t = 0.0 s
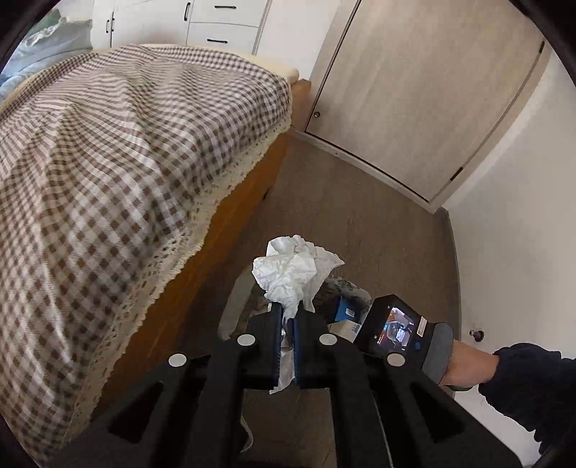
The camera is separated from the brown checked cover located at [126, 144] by 15.5 cm.
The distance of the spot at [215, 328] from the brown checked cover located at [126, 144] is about 46.4 cm.
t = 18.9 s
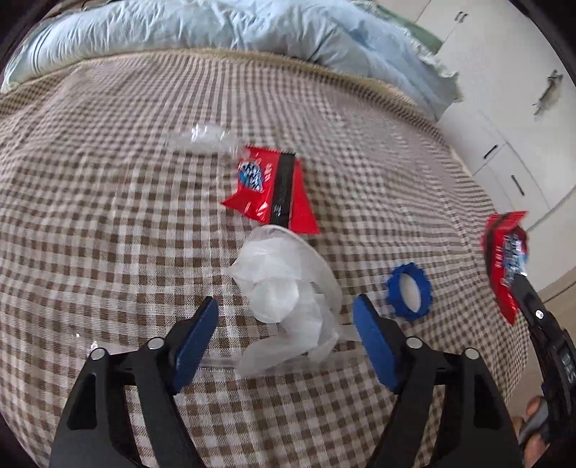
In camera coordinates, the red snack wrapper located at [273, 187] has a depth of 16.0 cm.
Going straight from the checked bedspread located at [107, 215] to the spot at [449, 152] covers 73.9 cm.
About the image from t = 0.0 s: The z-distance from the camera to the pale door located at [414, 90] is 65.2 cm.
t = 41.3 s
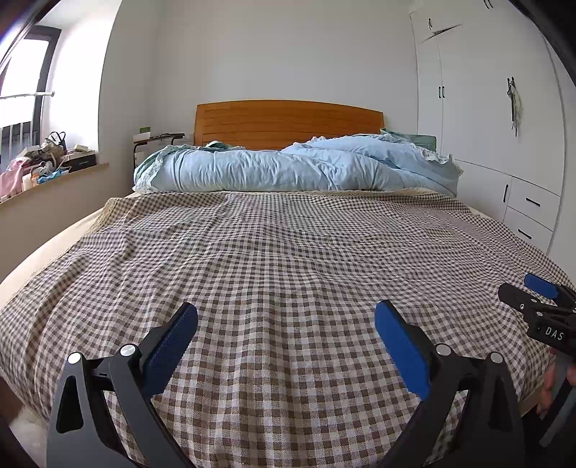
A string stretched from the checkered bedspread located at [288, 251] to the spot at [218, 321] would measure 19.8 cm.
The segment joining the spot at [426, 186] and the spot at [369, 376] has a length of 85.4 cm.
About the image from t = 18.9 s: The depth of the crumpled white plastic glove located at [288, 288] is 12.0 cm.
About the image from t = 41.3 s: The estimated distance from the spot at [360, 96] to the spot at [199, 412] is 232.4 cm.
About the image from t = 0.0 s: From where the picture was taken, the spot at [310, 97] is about 87.1 cm away.
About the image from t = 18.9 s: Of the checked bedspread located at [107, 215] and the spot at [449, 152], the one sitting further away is the spot at [449, 152].
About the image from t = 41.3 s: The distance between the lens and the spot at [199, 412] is 12.1 cm.
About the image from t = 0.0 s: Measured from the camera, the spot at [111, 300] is 12.4 cm away.
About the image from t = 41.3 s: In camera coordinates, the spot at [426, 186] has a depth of 75.5 cm.
